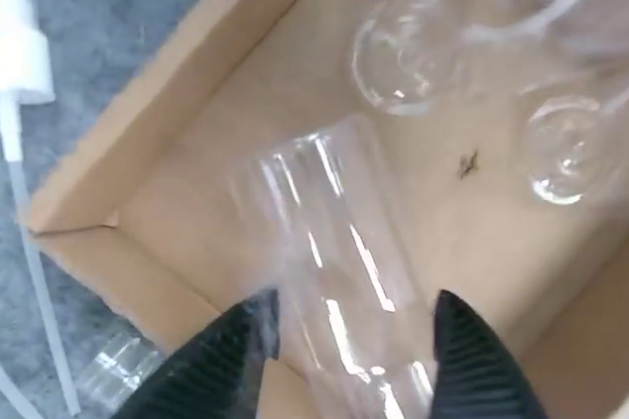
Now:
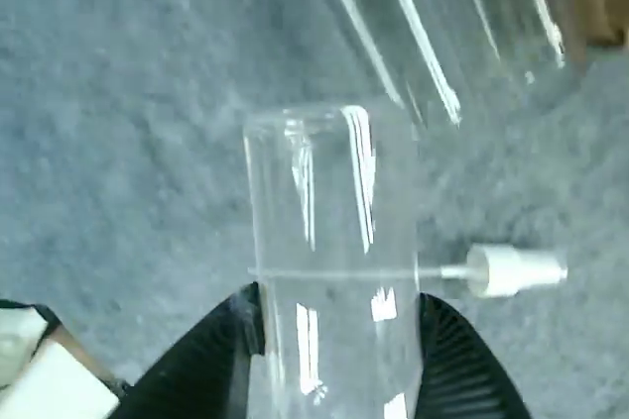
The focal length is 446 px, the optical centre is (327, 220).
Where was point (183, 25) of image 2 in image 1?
out of view
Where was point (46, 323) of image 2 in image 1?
out of view
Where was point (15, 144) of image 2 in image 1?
out of view
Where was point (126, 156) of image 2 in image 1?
out of view
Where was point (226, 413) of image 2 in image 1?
on the gripper
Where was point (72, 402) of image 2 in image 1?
out of view
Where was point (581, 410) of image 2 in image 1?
out of view
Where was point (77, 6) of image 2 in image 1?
out of view
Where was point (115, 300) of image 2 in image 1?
out of view
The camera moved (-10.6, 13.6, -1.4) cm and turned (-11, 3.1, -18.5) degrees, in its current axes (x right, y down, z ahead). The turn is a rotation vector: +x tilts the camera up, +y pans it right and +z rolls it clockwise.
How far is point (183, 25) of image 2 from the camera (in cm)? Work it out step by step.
In image 1: out of view, so can't triangulate
Estimated depth ~ 17.0 cm
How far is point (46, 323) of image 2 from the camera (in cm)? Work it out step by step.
In image 1: out of view, so can't triangulate
Estimated depth ~ 20.0 cm
